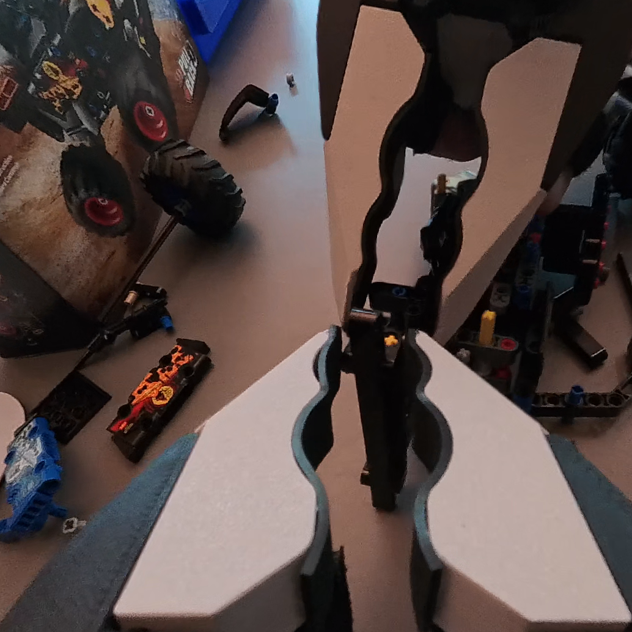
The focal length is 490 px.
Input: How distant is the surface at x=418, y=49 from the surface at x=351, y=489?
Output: 162 mm
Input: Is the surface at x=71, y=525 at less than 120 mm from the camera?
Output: No
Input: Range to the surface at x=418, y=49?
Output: 163 mm
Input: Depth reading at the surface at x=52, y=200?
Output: 264 mm
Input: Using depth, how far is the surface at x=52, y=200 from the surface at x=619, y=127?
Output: 276 mm
